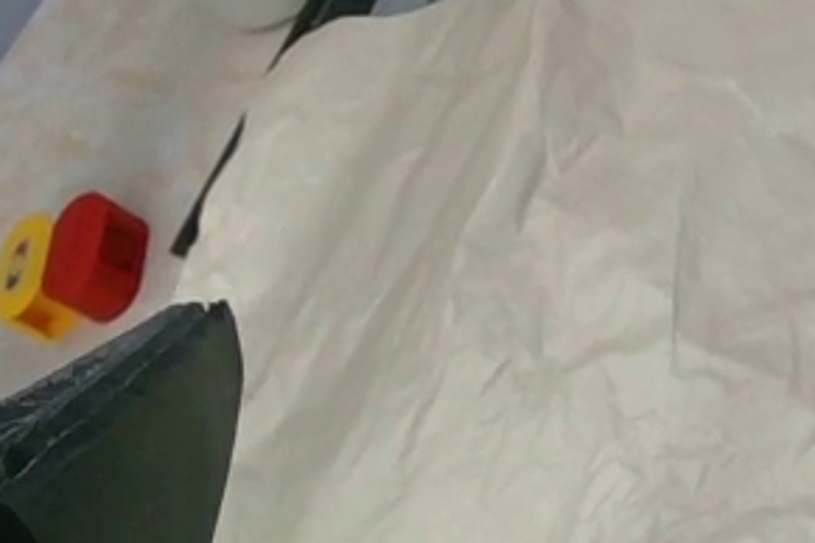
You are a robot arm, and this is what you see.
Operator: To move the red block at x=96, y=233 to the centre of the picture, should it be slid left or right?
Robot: right
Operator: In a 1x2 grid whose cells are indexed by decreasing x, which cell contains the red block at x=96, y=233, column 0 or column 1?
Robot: column 1
